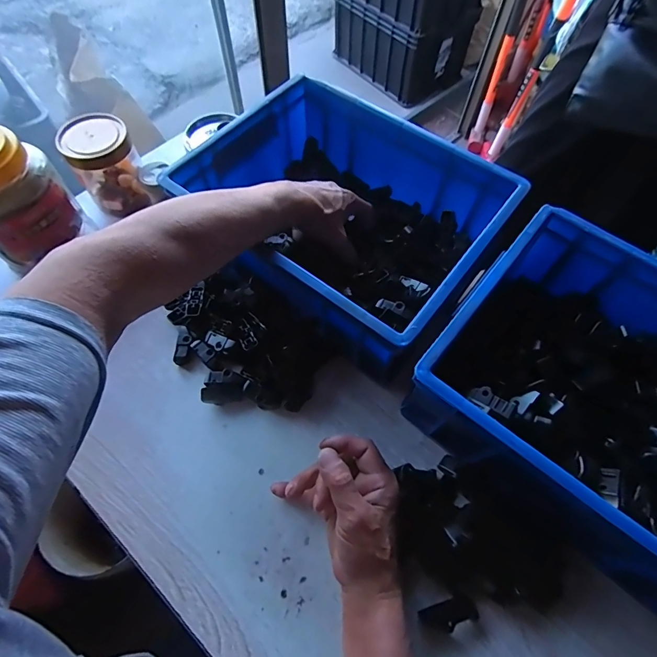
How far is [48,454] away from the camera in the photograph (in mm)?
214

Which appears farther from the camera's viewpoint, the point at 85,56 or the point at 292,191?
the point at 85,56

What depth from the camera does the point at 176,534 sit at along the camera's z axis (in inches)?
15.66

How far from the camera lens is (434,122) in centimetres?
189.9

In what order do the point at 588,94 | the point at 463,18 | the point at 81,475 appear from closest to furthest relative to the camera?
the point at 81,475, the point at 588,94, the point at 463,18

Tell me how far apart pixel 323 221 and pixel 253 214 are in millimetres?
96

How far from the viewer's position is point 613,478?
1.166 ft

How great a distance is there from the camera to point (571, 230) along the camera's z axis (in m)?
0.43

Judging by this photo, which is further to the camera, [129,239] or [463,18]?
[463,18]

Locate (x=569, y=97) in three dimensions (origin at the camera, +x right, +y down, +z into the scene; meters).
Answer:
(0.472, -0.453, 0.774)

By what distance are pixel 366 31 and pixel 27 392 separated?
87.38 inches

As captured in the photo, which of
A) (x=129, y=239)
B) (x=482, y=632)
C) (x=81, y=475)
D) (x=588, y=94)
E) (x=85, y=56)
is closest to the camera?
(x=129, y=239)

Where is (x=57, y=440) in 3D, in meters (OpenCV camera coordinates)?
(-0.151, 0.063, 0.221)

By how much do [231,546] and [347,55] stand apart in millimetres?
2373

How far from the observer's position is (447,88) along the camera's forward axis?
1.97m

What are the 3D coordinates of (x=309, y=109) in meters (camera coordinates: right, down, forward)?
(-0.026, -0.311, 0.562)

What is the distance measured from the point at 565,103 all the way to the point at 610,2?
16.0 cm

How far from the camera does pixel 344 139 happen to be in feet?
1.88

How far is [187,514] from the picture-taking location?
0.41 meters

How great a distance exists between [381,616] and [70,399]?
0.29 m

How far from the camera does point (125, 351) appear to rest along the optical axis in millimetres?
469

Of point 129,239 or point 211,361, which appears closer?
point 129,239

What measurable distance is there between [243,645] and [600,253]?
0.52m
